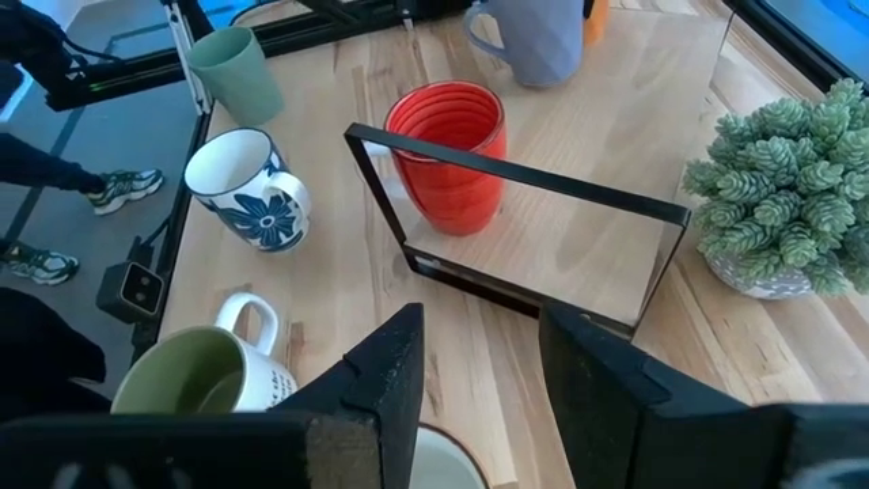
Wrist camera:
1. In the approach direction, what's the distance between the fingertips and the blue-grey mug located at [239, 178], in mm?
309 millimeters
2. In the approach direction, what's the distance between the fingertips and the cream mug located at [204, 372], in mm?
202 millimeters
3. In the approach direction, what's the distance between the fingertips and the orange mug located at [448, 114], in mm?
262 millimeters
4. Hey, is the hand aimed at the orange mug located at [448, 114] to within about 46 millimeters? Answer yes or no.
yes
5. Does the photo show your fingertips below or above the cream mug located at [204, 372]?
above
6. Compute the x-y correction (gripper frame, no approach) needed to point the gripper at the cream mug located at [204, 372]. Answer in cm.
left 20.6 centimeters, down 16.8 centimeters
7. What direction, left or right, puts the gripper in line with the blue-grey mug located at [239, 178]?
left
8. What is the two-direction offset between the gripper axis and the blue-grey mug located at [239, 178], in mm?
left 201 millimeters, down 30 millimeters
